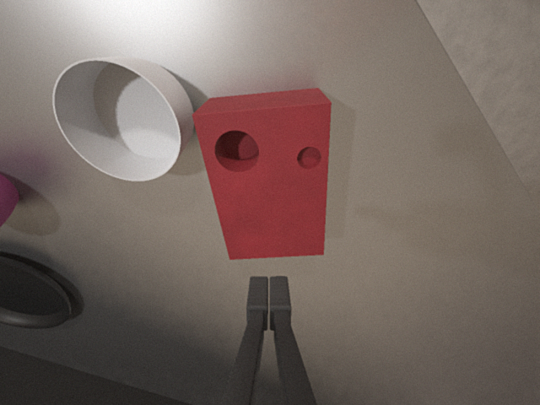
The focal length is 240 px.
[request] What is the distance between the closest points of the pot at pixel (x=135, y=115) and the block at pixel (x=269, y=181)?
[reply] Around 1.9 cm
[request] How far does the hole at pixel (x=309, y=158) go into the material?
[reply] Around 0.9 cm
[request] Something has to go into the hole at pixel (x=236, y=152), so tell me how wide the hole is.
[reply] Around 4.0 cm
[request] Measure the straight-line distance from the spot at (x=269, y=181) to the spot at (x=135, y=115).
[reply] Around 16.8 cm
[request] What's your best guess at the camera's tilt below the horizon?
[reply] Around 56 degrees
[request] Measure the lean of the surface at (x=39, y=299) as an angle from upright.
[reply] Around 90 degrees
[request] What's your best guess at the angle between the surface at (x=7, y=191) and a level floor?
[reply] Around 70 degrees
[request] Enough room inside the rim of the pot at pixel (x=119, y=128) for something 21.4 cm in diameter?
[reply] No
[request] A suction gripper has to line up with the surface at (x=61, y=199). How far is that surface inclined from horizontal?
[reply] Around 0 degrees
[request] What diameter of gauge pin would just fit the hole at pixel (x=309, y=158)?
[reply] Around 2.2 cm
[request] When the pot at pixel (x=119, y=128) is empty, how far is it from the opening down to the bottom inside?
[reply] Around 5.2 cm
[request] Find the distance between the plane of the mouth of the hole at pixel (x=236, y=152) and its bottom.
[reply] Around 3.2 cm
